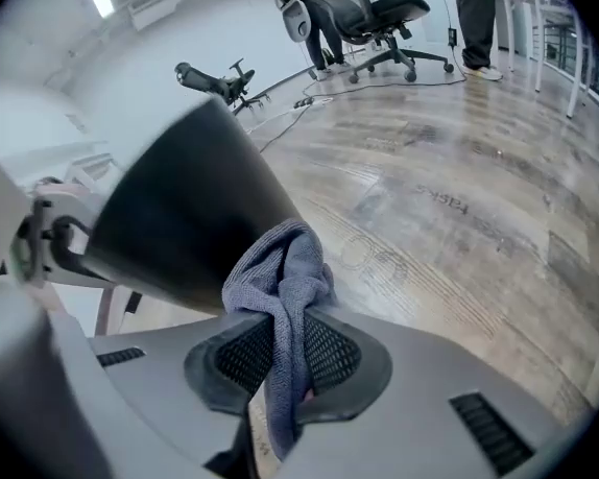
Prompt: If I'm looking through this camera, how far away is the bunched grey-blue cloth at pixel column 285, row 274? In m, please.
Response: 0.108 m

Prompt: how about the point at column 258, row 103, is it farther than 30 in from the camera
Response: Yep

